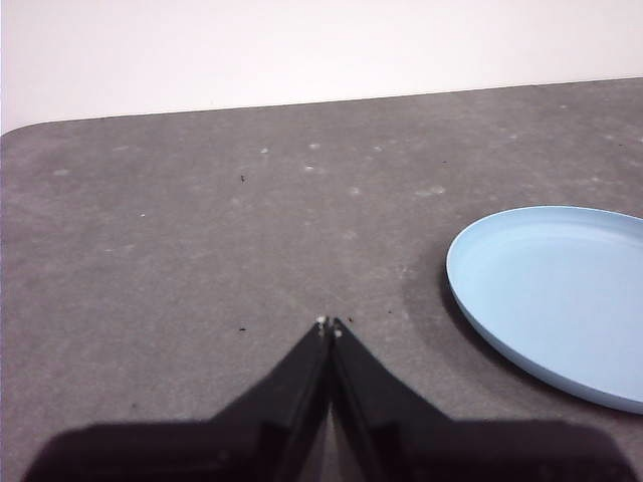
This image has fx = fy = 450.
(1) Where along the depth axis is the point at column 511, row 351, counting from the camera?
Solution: It's 10.2 in away.
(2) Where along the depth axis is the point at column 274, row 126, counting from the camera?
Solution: It's 26.2 in away.
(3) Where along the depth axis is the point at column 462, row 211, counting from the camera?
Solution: It's 17.3 in away.
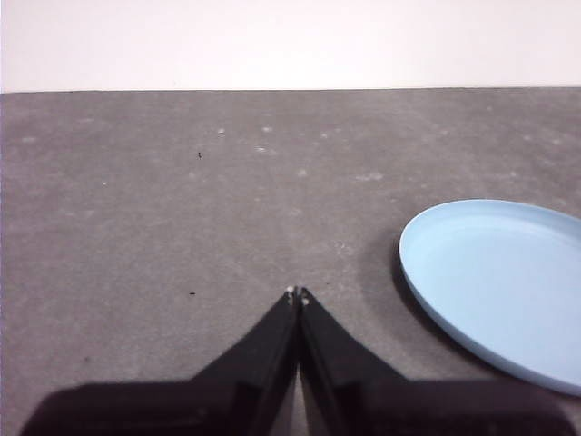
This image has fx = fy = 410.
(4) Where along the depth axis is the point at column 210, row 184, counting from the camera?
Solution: It's 17.5 in away.
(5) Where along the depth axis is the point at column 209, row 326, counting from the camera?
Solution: It's 10.9 in away.
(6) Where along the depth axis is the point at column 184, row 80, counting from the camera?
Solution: It's 28.3 in away.
